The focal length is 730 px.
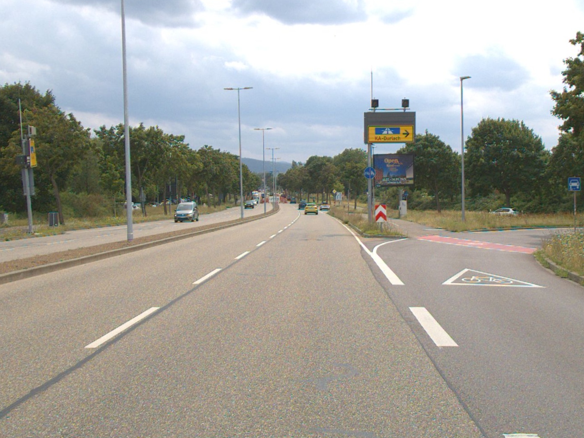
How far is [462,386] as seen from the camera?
616 cm

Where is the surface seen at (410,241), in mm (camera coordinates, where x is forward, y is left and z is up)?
(29484, -4835, -872)

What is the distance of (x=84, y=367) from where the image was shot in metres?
6.82

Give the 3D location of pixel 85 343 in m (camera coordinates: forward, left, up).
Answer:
(7.96, 2.23, -1.28)

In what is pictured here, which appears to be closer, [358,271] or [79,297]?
[79,297]

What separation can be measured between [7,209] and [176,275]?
5444 centimetres

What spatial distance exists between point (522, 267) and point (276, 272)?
6.66m

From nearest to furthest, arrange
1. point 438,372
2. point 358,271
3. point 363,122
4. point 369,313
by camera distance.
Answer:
point 438,372, point 369,313, point 358,271, point 363,122

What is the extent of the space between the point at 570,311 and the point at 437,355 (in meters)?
4.00

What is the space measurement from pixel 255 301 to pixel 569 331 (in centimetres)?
469

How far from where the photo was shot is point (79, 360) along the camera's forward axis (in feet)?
23.4

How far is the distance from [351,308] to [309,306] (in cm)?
65

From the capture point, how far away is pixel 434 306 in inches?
427

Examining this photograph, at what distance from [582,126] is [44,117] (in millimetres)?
38834

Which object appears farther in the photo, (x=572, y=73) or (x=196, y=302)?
(x=572, y=73)

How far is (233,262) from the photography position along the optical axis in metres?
18.5

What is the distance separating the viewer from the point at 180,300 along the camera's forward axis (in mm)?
11303

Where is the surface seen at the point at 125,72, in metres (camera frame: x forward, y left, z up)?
(24.80, 5.64, 4.73)

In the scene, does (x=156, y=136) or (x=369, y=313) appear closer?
(x=369, y=313)

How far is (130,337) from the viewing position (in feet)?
27.2

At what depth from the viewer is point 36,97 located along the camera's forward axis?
68.4 m

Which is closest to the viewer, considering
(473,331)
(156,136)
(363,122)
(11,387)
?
(11,387)

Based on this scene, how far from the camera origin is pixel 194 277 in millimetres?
14783
